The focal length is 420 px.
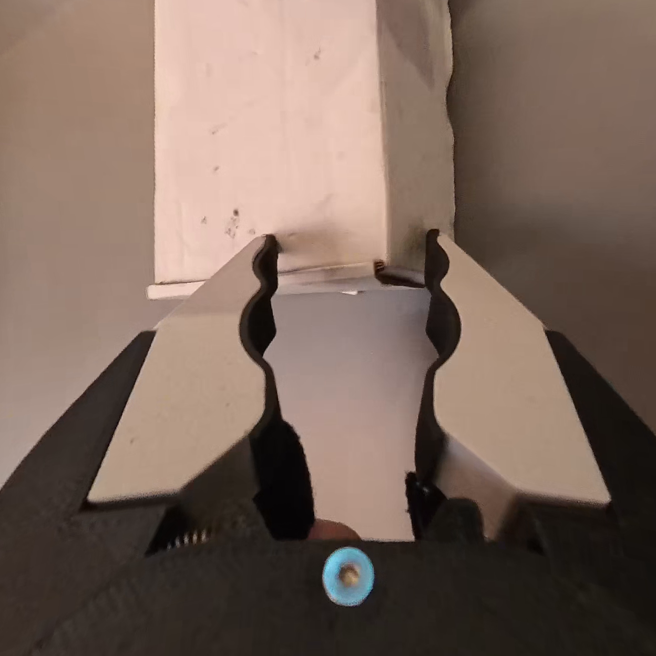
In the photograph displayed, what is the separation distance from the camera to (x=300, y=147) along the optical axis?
0.14 meters

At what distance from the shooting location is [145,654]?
4.8 cm

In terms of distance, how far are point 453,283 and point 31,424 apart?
0.34m

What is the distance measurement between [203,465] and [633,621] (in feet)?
0.19

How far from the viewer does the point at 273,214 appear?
0.15 m

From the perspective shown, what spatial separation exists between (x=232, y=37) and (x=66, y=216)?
0.21 m

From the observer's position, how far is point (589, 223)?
0.14 meters

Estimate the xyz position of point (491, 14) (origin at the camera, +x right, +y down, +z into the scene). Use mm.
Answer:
(66, -127, 155)

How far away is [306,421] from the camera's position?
207 millimetres

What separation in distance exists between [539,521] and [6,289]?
0.41 metres

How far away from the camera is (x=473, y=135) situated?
0.528ft

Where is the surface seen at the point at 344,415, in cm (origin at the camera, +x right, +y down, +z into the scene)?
(0.8, 3.8, 19.6)

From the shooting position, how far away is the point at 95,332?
289mm

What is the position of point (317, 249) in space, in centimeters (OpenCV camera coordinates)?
(-0.3, -2.7, 14.0)

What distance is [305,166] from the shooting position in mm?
142

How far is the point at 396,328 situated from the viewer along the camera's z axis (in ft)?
0.60
